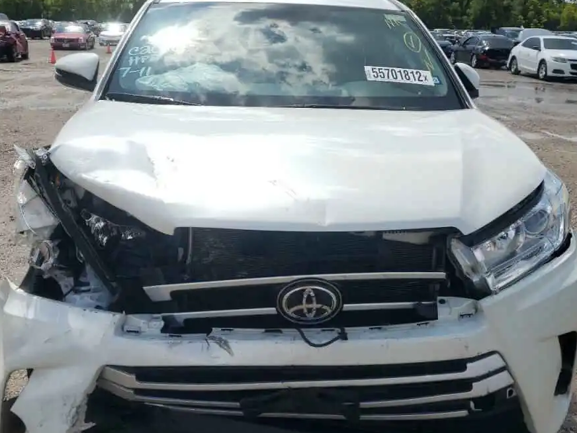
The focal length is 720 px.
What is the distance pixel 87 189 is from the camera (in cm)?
220

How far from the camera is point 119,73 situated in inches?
134

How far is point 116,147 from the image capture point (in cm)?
245

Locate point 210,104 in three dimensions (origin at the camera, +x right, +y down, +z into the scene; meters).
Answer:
(-0.33, -0.48, 3.09)

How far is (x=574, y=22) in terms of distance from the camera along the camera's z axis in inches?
3097

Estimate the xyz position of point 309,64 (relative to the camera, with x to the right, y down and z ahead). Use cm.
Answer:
(10, -73, 345)

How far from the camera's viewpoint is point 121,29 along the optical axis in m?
38.4

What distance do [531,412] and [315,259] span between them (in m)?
0.79

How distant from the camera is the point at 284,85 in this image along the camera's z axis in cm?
329

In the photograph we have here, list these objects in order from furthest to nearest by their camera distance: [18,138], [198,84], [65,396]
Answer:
[18,138] > [198,84] > [65,396]

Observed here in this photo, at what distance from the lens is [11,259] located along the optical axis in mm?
4596

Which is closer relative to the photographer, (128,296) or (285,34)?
(128,296)

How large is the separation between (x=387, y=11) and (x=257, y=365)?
2.64 m

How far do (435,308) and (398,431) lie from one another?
0.37 meters

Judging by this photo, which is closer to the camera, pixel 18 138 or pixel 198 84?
pixel 198 84

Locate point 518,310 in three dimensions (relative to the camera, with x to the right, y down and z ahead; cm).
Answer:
(67, 27, 207)

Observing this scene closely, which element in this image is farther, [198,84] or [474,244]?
[198,84]

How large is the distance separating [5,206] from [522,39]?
25905 millimetres

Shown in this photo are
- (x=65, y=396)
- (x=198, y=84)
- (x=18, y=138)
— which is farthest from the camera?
(x=18, y=138)

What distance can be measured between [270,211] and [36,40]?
55.8m

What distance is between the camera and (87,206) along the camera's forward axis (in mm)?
2225

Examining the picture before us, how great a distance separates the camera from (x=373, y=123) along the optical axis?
115 inches

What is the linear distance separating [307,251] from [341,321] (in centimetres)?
22
